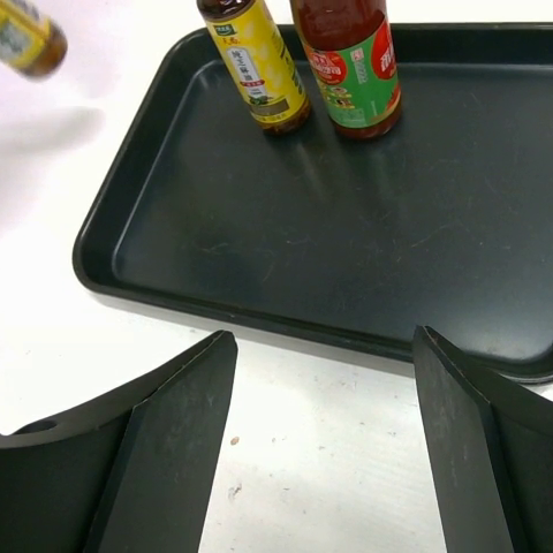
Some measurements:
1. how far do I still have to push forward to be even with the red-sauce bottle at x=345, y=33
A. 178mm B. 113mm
A. 178mm
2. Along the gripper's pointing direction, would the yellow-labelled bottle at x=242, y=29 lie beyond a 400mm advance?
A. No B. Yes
A. No
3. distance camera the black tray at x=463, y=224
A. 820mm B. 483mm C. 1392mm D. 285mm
D. 285mm
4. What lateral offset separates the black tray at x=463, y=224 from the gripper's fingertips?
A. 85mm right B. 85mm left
A. 85mm right
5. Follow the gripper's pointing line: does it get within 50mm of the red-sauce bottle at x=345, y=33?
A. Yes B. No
A. Yes
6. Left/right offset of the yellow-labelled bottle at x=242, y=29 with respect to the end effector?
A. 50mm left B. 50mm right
A. 50mm left
